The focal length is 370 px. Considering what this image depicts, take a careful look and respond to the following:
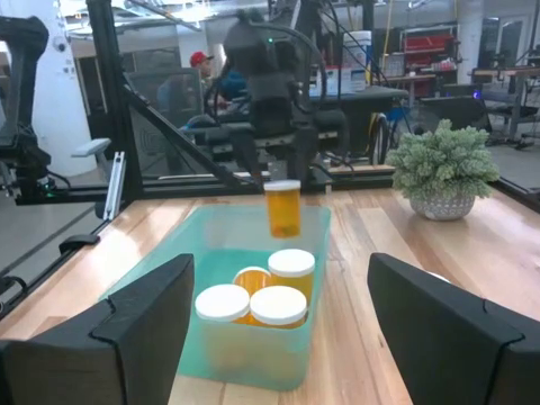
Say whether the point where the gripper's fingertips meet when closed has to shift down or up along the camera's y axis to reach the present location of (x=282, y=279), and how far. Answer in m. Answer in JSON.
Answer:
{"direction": "down", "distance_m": 0.054}

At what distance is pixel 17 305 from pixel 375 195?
61.1 centimetres

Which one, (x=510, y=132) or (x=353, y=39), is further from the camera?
(x=510, y=132)

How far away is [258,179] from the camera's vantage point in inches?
18.75

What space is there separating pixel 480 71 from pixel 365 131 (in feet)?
10.254

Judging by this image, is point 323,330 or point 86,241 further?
point 86,241

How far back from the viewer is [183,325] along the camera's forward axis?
0.299ft

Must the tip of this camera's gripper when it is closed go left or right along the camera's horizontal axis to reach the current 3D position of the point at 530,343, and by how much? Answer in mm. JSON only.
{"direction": "right", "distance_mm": 37}

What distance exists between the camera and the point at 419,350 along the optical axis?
0.082 m

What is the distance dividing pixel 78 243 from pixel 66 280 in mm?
115

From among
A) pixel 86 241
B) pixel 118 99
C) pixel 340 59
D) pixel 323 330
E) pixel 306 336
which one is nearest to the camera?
pixel 306 336

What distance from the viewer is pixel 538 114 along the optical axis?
12.754 ft

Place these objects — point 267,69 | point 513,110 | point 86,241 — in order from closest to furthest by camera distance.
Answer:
point 267,69 < point 86,241 < point 513,110

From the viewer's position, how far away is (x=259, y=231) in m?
0.516

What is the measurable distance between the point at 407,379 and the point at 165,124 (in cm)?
72.3

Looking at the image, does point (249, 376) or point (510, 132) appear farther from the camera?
point (510, 132)

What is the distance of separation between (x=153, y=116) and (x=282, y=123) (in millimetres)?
376

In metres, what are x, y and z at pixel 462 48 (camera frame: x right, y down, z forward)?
(1.975, -1.581, 3.840)

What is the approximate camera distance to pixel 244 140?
468 millimetres

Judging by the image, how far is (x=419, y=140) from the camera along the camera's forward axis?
0.564 meters

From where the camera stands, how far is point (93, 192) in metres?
0.791

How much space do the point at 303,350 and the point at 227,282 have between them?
192 mm

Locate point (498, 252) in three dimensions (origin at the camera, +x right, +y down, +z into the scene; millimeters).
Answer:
(295, 65, 485)

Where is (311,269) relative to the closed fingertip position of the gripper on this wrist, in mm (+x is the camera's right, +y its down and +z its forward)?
(34, 43, 233)

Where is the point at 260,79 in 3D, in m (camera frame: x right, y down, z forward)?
(-0.013, -0.156, 0.459)

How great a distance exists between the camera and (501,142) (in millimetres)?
4007

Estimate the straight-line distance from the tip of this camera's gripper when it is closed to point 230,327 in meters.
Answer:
0.185
